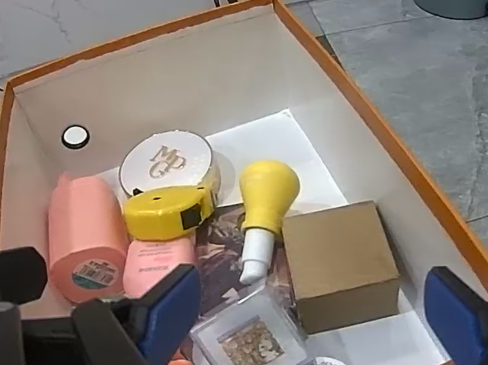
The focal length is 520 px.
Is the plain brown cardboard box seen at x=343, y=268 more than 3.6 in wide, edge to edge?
No
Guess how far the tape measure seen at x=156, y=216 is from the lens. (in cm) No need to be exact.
Approx. 30 cm
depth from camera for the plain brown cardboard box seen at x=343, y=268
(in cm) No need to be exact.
Approx. 28 cm
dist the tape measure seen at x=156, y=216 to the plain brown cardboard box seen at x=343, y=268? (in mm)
Approx. 114 mm
